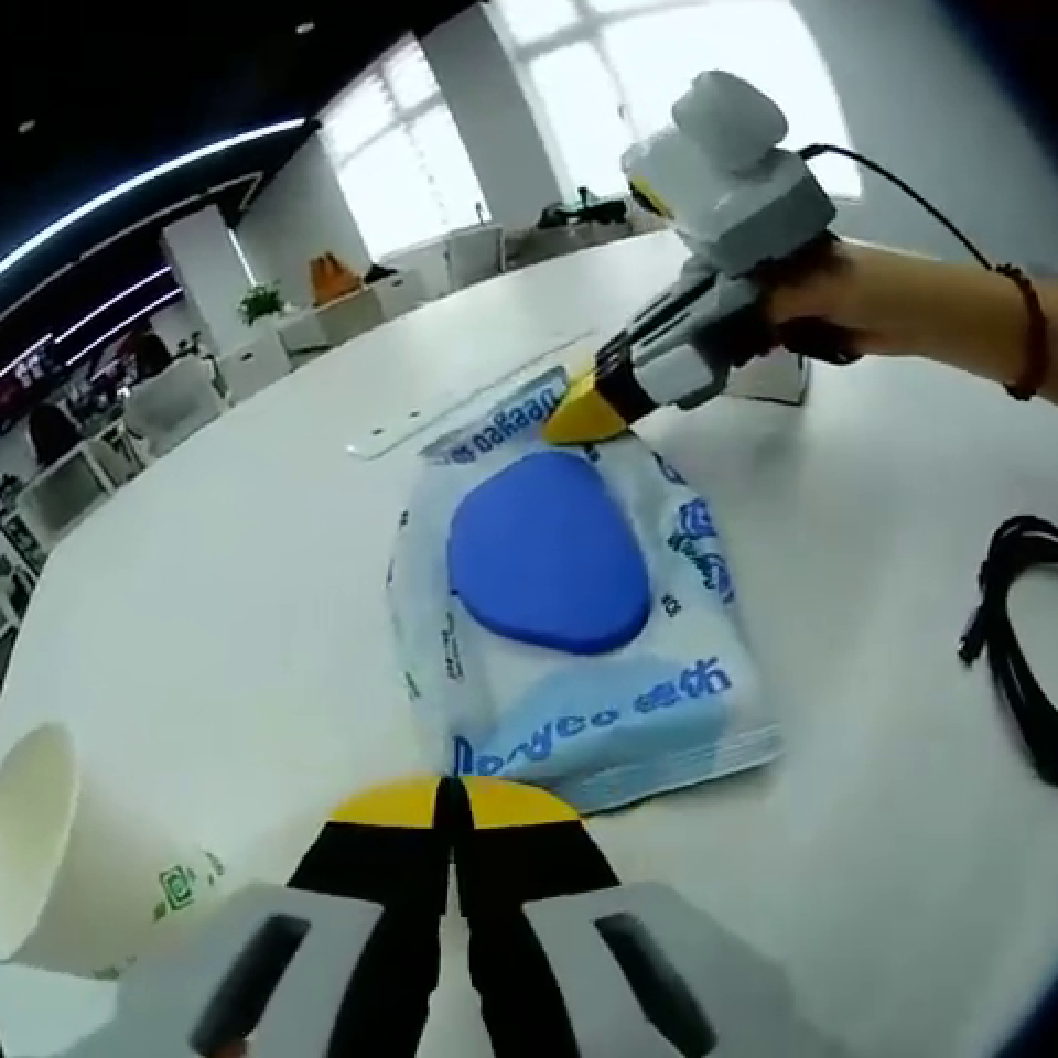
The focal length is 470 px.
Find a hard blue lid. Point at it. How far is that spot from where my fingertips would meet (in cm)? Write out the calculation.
Where the fingertips would meet: pixel (457, 737), depth ~ 12.4 cm
Hard blue lid: pixel (547, 567), depth ~ 17.5 cm
Forward = object depth - fingertip depth = 17.5 - 12.4 = 5.1 cm
Right of the fingertips ~ 3.3 cm
Down from the fingertips ~ -4.6 cm
Distance = sqrt(forward**2 + right**2 + down**2) = sqrt(5.1**2 + 3.3**2 + (-4.6)**2) = 7.6 cm
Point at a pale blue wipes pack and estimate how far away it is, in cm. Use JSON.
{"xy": [655, 715], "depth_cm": 11.2}
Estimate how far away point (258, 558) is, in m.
0.292
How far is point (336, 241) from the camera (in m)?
3.598
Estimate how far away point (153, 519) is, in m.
0.461
